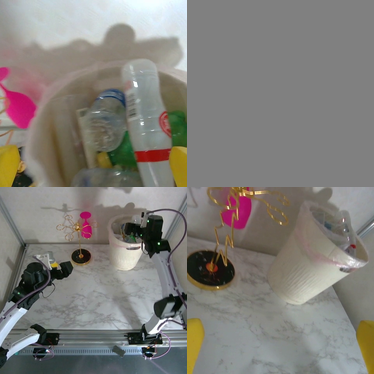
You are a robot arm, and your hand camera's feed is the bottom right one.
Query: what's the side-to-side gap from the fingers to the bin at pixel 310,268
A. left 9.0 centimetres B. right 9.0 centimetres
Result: B
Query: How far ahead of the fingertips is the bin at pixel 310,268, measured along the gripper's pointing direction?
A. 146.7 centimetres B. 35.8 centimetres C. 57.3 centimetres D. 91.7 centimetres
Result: B
